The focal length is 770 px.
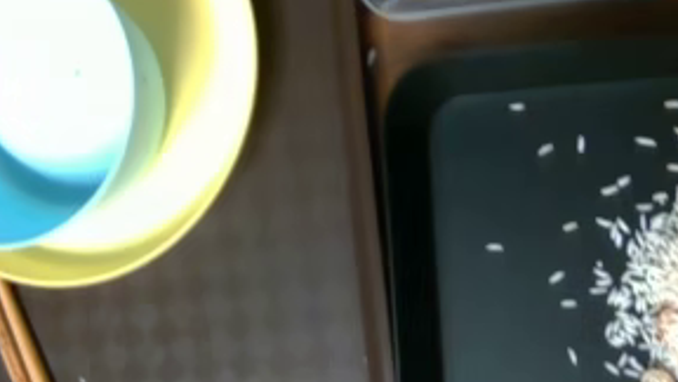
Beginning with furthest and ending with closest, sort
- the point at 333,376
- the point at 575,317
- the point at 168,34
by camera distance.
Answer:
the point at 168,34
the point at 333,376
the point at 575,317

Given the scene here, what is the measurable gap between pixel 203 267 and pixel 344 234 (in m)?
0.066

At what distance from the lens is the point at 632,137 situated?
28.8 cm

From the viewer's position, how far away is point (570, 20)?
0.970ft

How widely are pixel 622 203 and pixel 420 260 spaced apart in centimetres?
8.3

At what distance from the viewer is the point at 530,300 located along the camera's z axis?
0.298 metres

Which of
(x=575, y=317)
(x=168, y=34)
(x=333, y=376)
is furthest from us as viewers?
(x=168, y=34)

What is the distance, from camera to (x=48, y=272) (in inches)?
13.71

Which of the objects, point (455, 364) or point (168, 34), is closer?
point (455, 364)

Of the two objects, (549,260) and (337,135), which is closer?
(549,260)

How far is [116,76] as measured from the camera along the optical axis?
351 millimetres

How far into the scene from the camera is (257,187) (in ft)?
1.092

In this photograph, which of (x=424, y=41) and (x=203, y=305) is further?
(x=203, y=305)

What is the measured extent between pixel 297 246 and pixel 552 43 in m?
0.132

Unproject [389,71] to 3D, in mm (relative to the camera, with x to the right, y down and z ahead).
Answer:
(22, -48, 317)

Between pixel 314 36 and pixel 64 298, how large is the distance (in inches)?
6.47

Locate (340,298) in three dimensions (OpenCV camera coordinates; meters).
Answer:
(0.001, 0.045, 0.321)

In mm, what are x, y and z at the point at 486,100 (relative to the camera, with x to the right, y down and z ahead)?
(60, -36, 305)

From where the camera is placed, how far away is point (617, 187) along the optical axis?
0.949 ft

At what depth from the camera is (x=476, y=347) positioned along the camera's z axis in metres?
0.304

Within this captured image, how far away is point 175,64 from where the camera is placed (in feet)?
1.120

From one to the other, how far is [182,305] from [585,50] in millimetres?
200

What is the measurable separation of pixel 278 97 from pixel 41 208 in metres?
0.116
